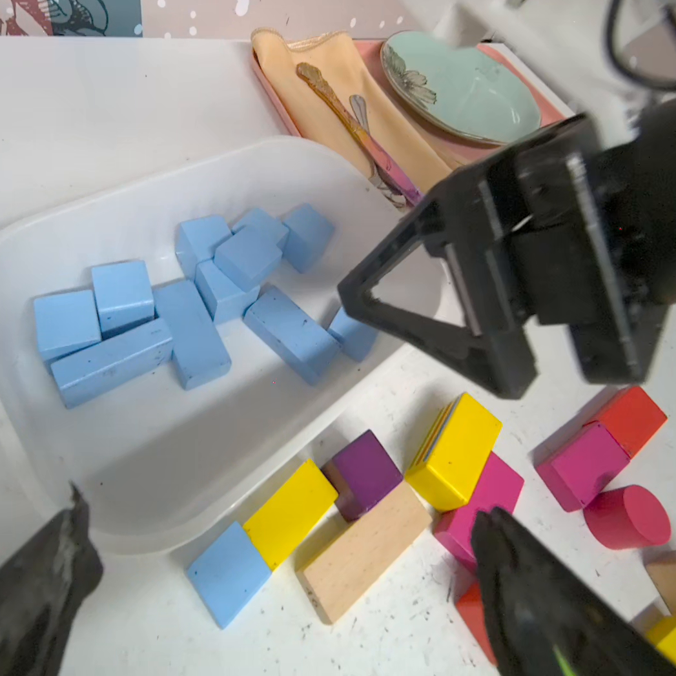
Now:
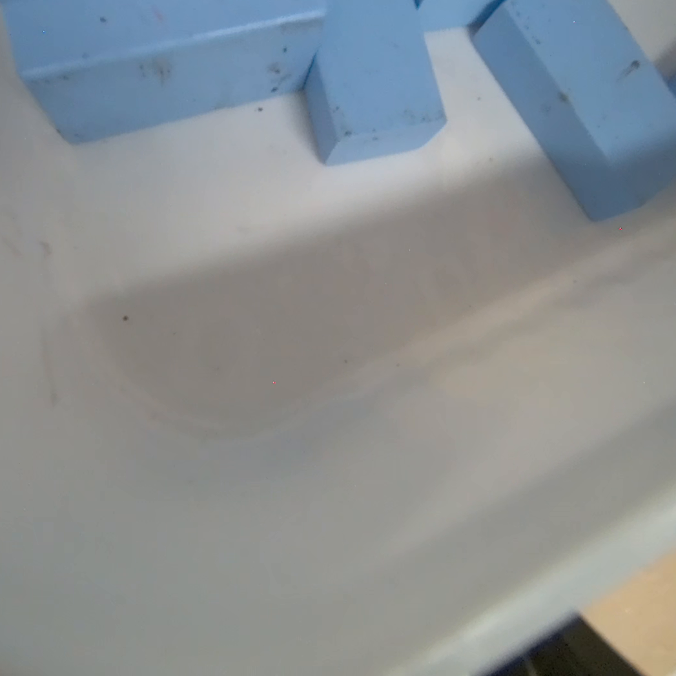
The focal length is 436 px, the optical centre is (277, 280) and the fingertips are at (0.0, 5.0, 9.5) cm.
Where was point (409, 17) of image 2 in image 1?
[210, 325]
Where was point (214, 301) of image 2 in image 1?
[142, 464]
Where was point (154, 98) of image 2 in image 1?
[107, 382]
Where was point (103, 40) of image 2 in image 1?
[90, 368]
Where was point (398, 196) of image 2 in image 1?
[221, 396]
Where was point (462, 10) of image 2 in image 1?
[234, 314]
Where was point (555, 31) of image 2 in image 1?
[269, 316]
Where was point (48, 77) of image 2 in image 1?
[69, 386]
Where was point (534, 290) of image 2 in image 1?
[290, 422]
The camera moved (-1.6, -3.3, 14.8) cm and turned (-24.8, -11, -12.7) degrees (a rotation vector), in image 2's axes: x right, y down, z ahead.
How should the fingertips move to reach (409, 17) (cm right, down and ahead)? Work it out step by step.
Same point in image 1: (210, 325)
Lens distortion: small, but non-square pixels can throw off triangulation
Depth ≈ 10.4 cm
Right of the camera ≈ 3.2 cm
Down from the camera ≈ -5.9 cm
From the fingertips = (right, down, depth) - fingertips = (3.2, -5.9, 10.4) - (0.0, 5.0, 9.5) = (3.2, -10.9, 0.9) cm
If I closed now, would that point be between the fingertips? no
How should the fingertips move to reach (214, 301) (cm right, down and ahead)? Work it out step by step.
Same point in image 1: (142, 464)
Lens distortion: small, but non-square pixels can throw off triangulation
Depth ≈ 10.5 cm
Right of the camera = (x - centre x) × depth / focal length = (214 - 277) × 10.5 / 436 = -1.5 cm
Down from the camera = (y - centre y) × depth / focal length = (301 - 280) × 10.5 / 436 = 0.5 cm
From the fingertips = (right, down, depth) - fingertips = (-1.5, 0.5, 10.5) - (0.0, 5.0, 9.5) = (-1.5, -4.5, 1.0) cm
If I closed now, would that point be between the fingertips? no
